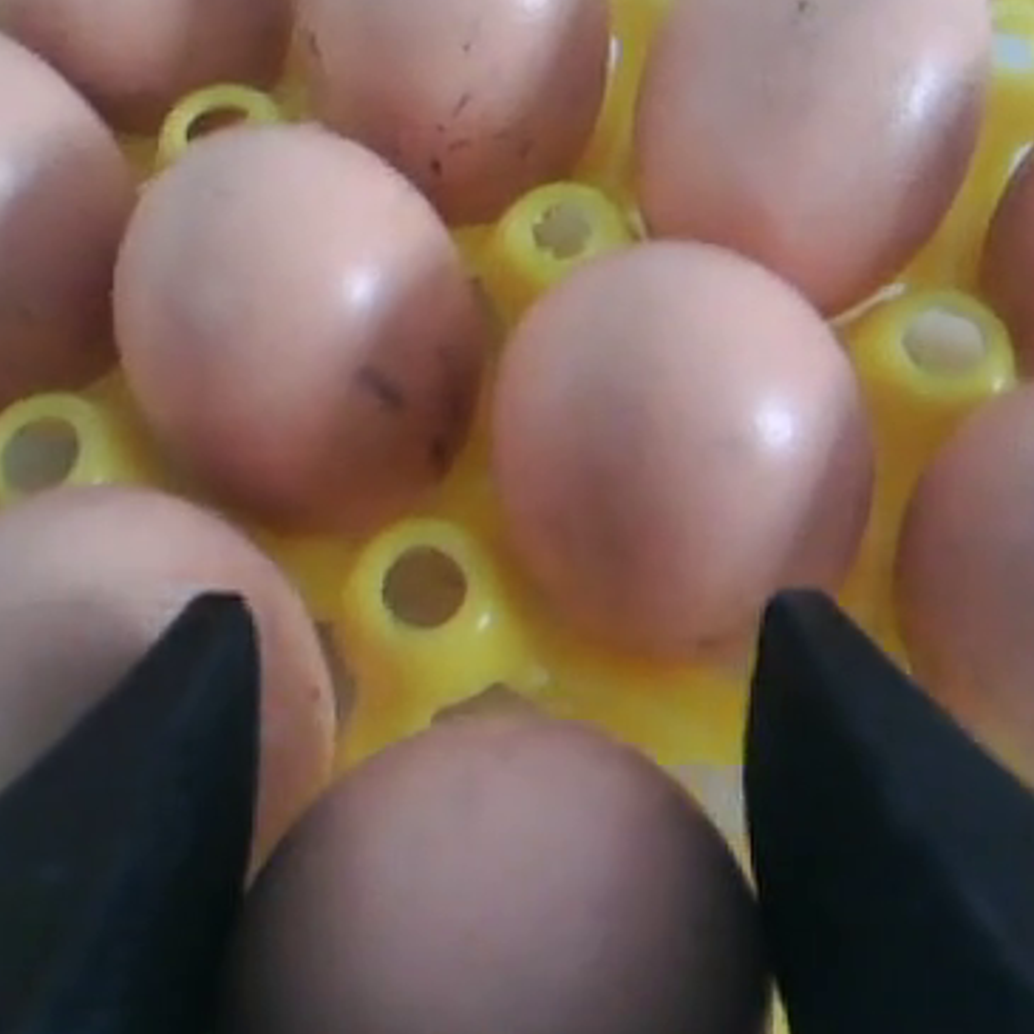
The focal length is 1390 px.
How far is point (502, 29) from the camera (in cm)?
18.9
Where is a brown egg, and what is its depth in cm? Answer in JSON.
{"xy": [491, 919], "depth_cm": 9.3}
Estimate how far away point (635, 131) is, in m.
0.194
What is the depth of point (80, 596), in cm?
15.0
